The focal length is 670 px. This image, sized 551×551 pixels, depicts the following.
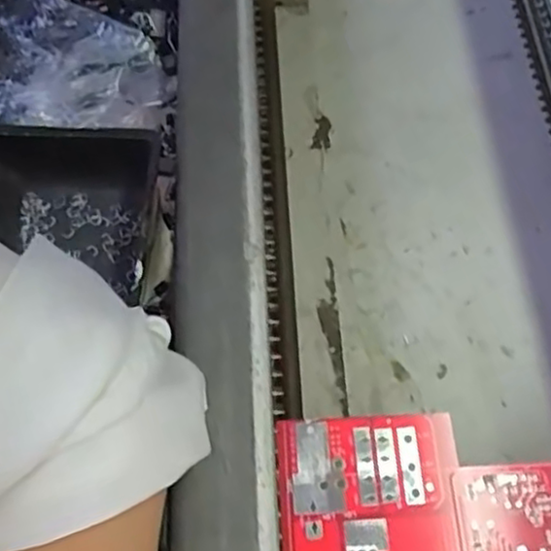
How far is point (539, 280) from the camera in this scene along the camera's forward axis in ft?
1.614

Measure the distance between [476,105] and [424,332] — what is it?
20.4 cm

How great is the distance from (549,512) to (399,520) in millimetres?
71

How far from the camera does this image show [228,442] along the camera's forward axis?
333mm

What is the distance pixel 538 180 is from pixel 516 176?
0.054 ft

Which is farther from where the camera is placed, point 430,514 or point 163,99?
point 163,99

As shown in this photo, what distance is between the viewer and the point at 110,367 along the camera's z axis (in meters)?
0.260

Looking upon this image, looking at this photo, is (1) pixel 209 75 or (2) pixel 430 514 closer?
(2) pixel 430 514

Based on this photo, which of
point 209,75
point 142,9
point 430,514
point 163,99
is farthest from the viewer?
point 142,9

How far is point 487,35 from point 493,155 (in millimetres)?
127

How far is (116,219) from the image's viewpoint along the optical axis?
0.446 meters

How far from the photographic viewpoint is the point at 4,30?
47.2 centimetres

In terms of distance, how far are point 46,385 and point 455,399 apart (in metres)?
0.300

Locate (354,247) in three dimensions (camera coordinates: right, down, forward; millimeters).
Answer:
(59, -22, 502)

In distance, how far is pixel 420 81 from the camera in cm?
56.4

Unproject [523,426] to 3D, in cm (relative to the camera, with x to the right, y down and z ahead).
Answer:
(16.1, 9.7, 45.0)

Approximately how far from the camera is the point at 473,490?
1.101 ft

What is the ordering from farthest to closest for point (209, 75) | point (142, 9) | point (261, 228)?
point (142, 9) → point (209, 75) → point (261, 228)

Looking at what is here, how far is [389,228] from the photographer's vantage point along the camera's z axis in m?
0.505

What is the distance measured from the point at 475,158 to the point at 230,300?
0.875 ft

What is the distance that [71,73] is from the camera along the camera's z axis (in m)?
0.457

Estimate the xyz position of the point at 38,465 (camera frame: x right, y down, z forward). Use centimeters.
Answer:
(-8.4, 6.7, 24.5)
